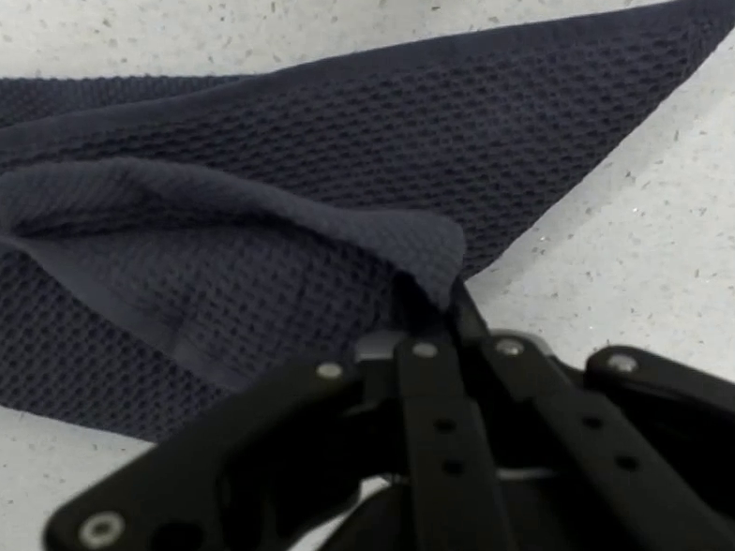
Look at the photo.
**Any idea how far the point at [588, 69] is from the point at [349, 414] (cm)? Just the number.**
17.1

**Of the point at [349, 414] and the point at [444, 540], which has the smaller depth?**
point at [444, 540]

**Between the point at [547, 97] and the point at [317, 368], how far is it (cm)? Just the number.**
16.0

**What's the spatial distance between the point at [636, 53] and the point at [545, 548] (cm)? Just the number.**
19.5

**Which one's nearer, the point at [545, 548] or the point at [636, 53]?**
point at [545, 548]

